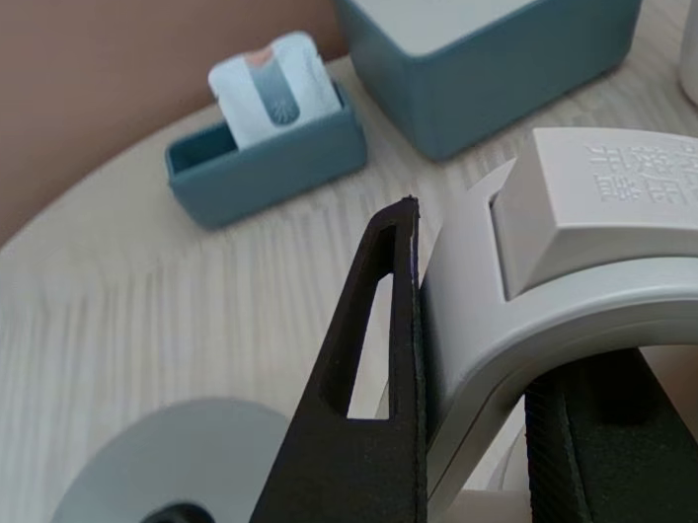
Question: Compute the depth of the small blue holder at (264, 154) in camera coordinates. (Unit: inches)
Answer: ~15.4 inches

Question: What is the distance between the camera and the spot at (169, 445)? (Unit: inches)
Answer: ~13.5 inches

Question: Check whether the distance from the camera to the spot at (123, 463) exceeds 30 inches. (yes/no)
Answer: No

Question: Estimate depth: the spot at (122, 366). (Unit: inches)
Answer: ~15.1 inches

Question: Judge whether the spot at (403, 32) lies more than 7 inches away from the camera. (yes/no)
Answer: Yes

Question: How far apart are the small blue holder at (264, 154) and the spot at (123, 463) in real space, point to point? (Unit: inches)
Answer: ~7.3 inches

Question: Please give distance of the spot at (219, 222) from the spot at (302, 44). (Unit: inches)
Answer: ~5.0 inches

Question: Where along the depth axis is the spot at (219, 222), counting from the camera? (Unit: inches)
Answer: ~16.6 inches

